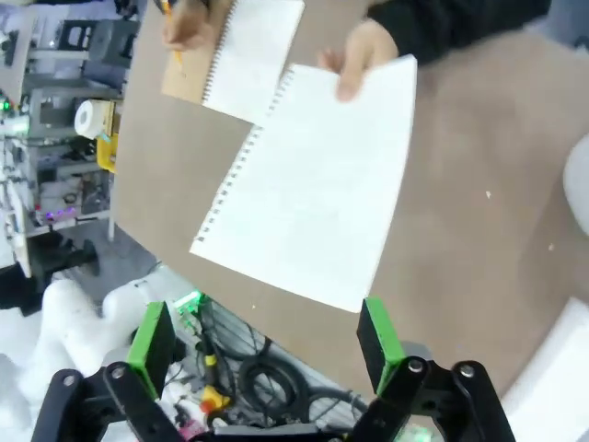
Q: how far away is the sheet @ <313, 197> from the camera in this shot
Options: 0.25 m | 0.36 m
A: 0.25 m
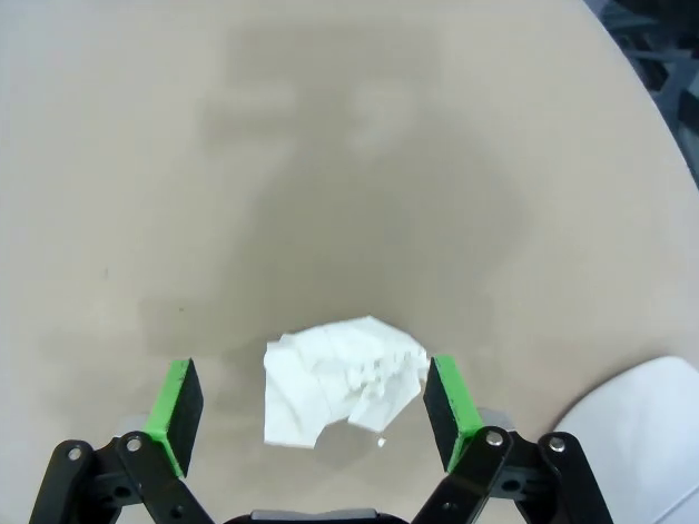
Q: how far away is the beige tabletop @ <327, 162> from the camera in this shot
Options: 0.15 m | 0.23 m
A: 0.15 m
